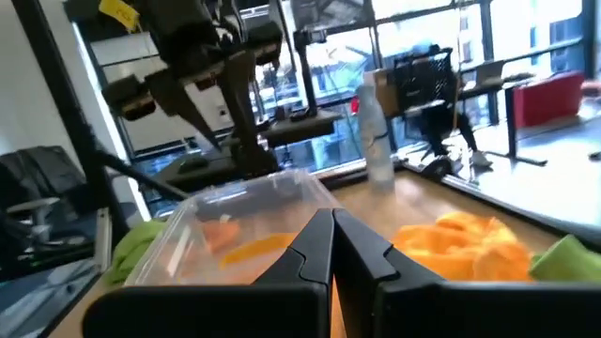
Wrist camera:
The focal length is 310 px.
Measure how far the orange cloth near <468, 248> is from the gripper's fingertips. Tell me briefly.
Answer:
approx 29.6 cm
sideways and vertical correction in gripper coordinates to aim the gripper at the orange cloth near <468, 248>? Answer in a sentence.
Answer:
It's 17.1 cm to the right and 14.6 cm down in the gripper's frame.
